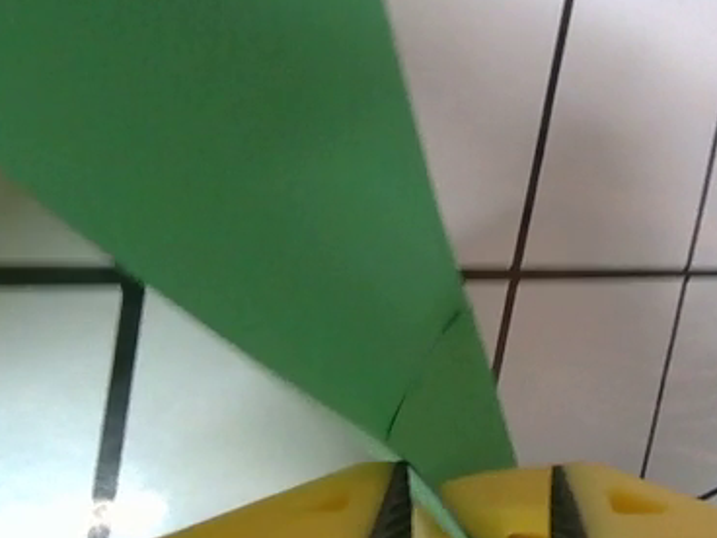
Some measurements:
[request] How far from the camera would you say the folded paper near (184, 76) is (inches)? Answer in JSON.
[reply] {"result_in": 4.8}
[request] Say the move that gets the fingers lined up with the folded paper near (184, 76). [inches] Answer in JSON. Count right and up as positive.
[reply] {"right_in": -1.8, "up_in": 1.5}
